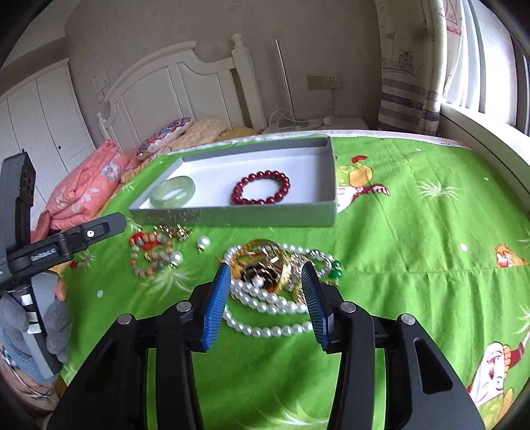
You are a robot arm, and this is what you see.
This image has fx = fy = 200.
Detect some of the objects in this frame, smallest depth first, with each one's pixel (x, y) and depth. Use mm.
- white pearl necklace: [252, 295], 143 mm
- gold bangle: [285, 262], 153 mm
- pearl earring: [203, 242], 209 mm
- colorful beaded bracelet: [146, 241], 236 mm
- red bead bracelet: [282, 180], 261 mm
- gray box: [308, 163], 300 mm
- green jade bangle: [175, 192], 321 mm
- pillow: [174, 129], 916 mm
- pillow: [205, 131], 974 mm
- pillow: [237, 132], 1010 mm

